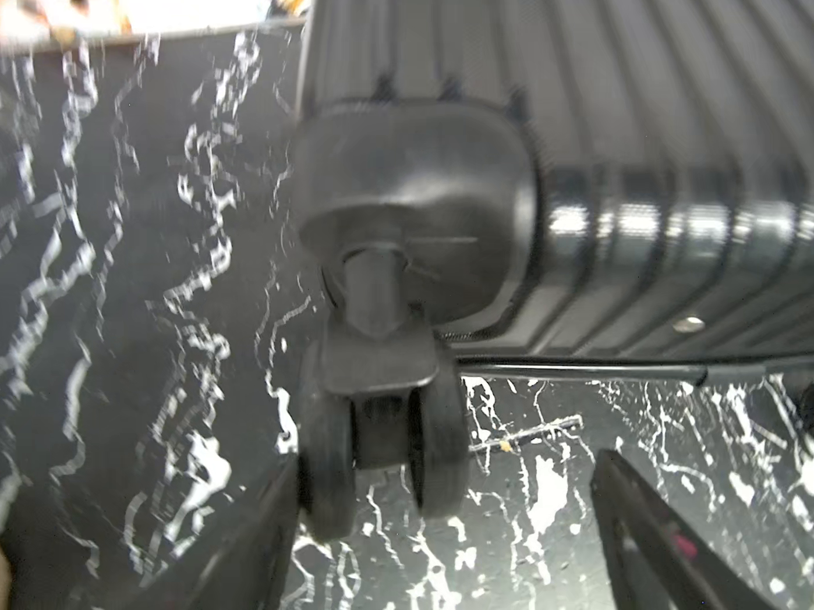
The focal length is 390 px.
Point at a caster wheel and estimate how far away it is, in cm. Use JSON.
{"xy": [325, 410], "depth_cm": 8.9}
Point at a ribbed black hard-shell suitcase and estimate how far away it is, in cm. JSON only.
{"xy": [749, 82], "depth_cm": 12.4}
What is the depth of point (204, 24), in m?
0.431
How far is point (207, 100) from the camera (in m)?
0.389
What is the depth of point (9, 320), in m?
0.292
